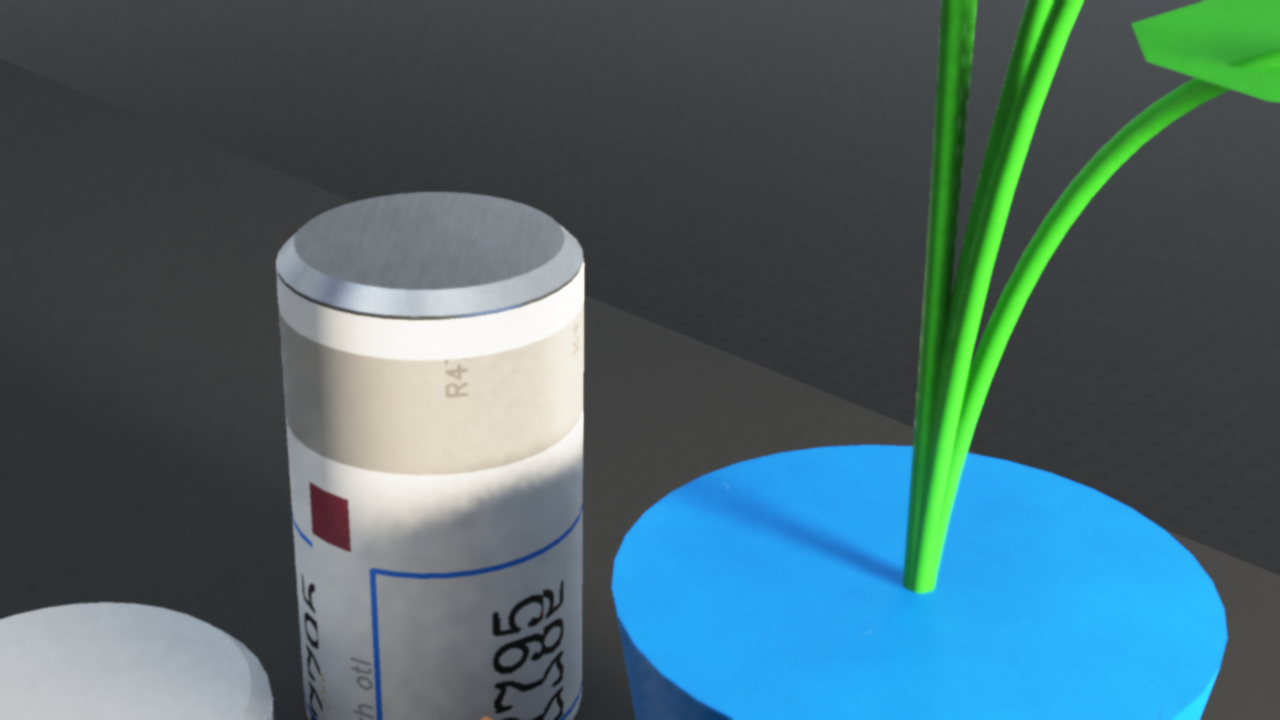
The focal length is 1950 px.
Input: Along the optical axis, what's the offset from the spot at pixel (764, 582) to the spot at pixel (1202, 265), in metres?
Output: Around 2.70 metres.
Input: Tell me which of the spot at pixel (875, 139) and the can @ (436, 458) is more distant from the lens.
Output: The spot at pixel (875, 139).
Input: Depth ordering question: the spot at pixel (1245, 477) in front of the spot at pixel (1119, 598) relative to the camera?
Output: No.
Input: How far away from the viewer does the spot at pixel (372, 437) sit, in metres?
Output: Around 0.40 metres.
